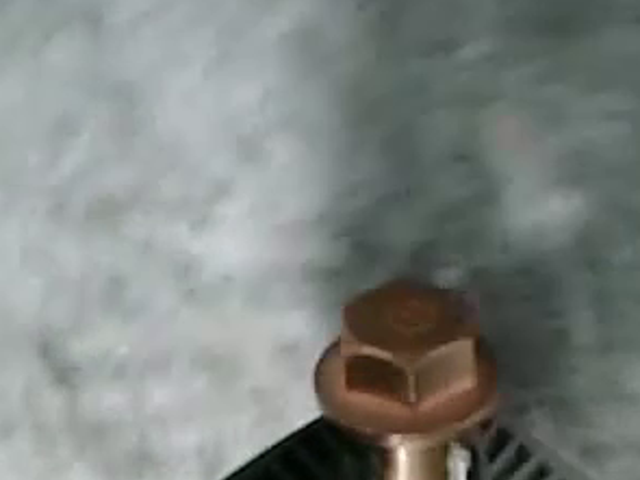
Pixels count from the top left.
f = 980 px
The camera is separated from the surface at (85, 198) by 120 millimeters.
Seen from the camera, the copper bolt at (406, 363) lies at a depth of 108 millimeters.
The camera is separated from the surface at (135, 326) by 127 millimeters.
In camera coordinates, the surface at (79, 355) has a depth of 130 millimeters.
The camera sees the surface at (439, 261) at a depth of 116 millimeters.
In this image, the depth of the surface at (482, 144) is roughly 109 millimeters.
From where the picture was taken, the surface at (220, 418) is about 130 millimeters away.
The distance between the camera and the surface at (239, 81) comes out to 111 millimeters.
